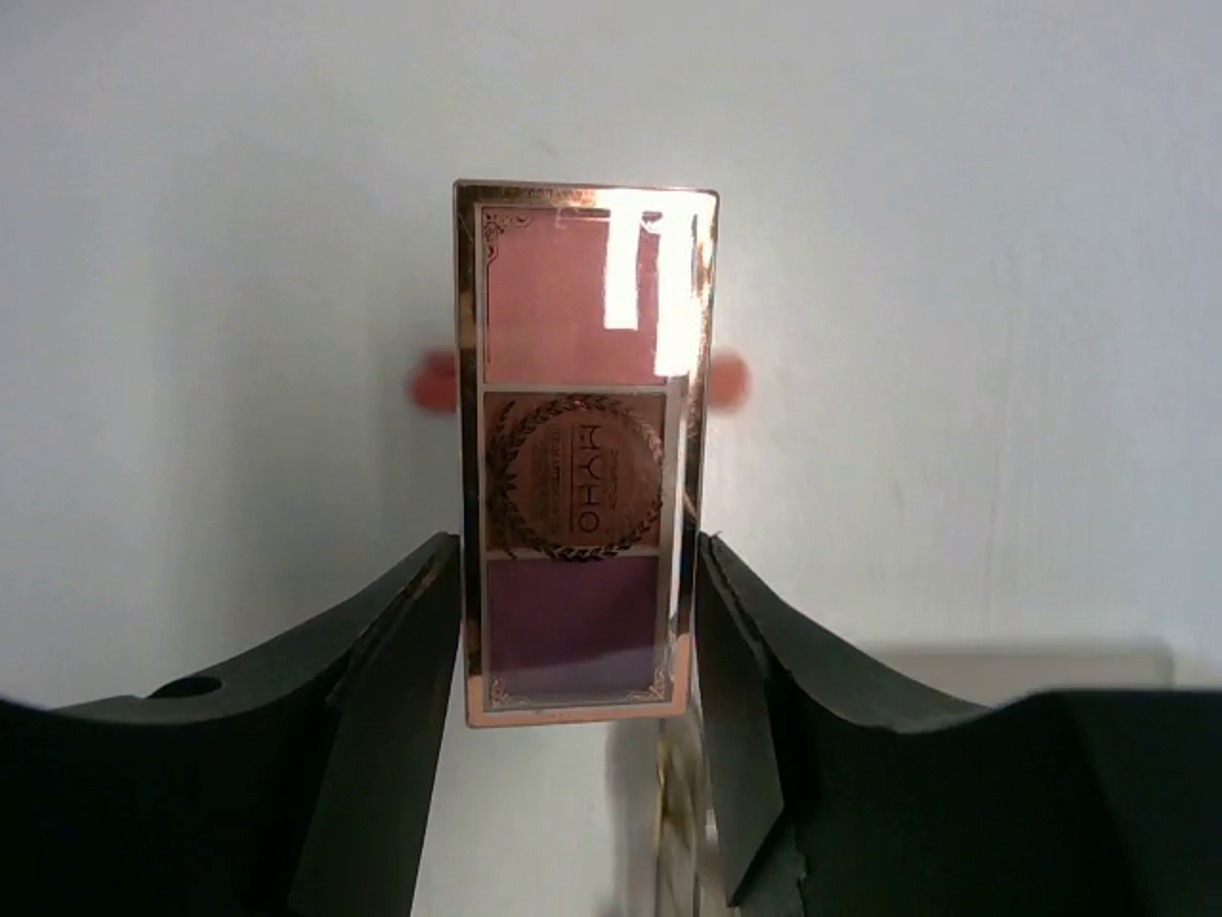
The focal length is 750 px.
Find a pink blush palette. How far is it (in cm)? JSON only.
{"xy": [583, 291], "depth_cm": 13.1}
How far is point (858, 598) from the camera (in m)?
0.297
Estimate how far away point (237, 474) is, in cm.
26.5
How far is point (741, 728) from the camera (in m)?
0.090
